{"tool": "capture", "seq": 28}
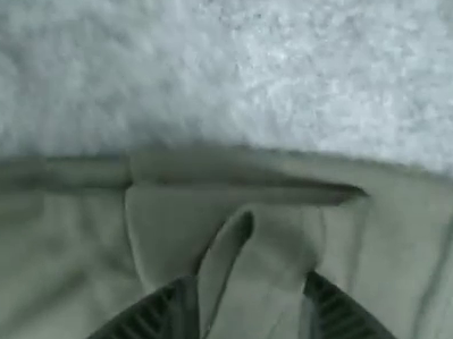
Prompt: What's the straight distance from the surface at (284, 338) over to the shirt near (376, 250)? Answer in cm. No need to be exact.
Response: ~3 cm

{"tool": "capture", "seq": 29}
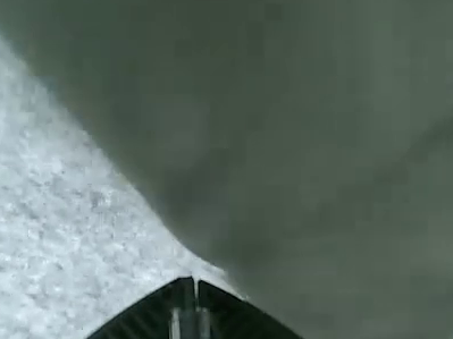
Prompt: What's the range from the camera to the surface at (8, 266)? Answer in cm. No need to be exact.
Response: ~15 cm

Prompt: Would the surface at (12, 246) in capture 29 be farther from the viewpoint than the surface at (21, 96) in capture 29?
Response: yes

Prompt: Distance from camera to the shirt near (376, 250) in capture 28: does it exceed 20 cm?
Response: no

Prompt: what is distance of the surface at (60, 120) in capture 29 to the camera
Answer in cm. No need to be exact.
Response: ~13 cm

